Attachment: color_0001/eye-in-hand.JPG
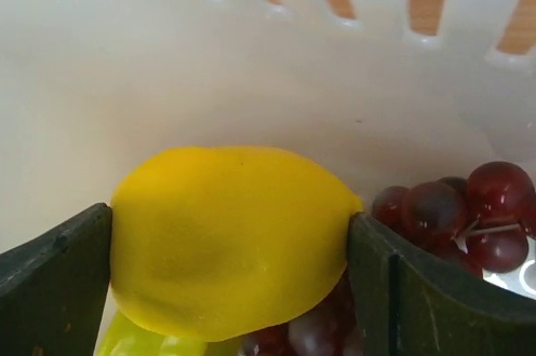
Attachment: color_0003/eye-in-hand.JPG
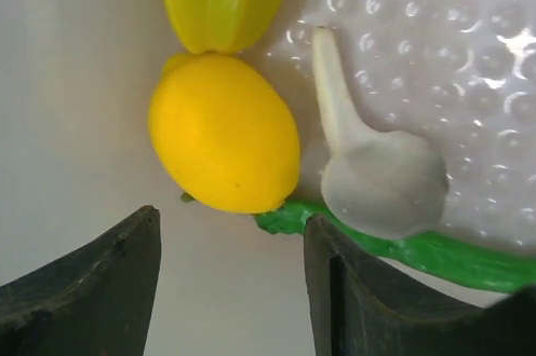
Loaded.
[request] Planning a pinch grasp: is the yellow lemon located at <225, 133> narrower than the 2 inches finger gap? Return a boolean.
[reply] false
